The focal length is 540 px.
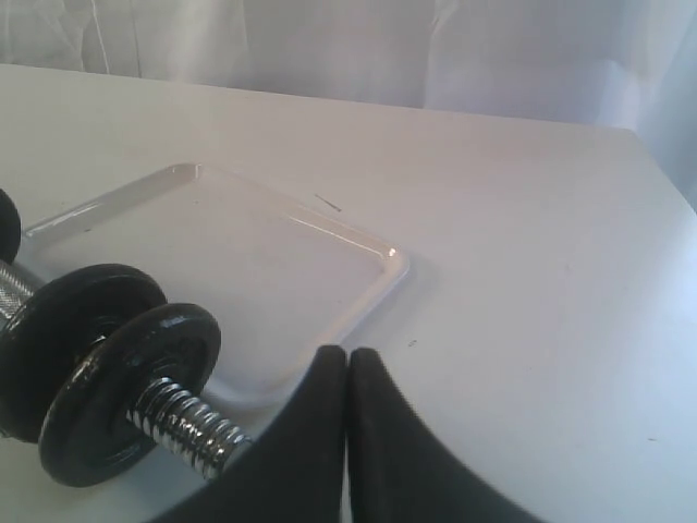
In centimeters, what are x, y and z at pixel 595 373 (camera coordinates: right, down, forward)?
(15.9, 8.7, 34.7)

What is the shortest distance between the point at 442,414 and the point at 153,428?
0.17 meters

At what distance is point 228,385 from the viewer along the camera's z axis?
0.33 meters

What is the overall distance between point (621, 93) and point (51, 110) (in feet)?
2.27

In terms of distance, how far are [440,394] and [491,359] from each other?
48 millimetres

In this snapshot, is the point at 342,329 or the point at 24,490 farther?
the point at 342,329

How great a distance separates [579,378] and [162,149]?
46.0cm

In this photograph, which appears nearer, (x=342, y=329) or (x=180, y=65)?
(x=342, y=329)

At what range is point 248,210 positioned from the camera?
48.8 centimetres

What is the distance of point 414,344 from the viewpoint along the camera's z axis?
0.36 m

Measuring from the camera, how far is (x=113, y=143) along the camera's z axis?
1.936 feet

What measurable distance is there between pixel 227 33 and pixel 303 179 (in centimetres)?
28.4

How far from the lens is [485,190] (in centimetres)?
53.8

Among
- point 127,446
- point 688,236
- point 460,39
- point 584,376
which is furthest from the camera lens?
point 460,39

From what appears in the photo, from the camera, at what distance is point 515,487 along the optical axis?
0.28m

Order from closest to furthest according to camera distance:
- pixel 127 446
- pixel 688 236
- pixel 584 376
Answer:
pixel 127 446 → pixel 584 376 → pixel 688 236

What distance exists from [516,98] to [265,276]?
445 mm

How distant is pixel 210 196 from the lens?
1.663 feet

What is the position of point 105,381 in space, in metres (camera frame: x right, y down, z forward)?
(-0.097, 0.058, 0.216)

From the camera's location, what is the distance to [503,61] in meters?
0.67

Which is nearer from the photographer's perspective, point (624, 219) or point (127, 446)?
point (127, 446)

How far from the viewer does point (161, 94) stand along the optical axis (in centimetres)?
71.9

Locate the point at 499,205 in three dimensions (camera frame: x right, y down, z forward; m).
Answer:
(0.146, -0.030, 0.515)
